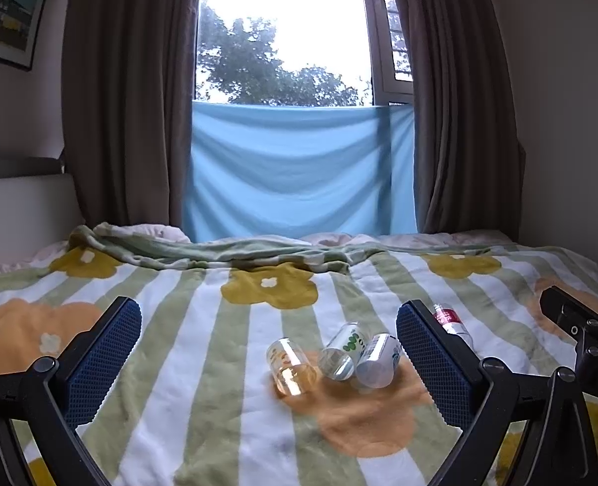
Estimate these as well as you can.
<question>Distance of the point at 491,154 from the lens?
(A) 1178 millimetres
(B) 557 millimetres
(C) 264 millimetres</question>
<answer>(A)</answer>
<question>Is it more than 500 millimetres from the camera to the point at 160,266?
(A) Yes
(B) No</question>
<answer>(A)</answer>
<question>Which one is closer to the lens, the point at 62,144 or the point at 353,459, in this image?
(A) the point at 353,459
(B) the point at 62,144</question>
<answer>(A)</answer>
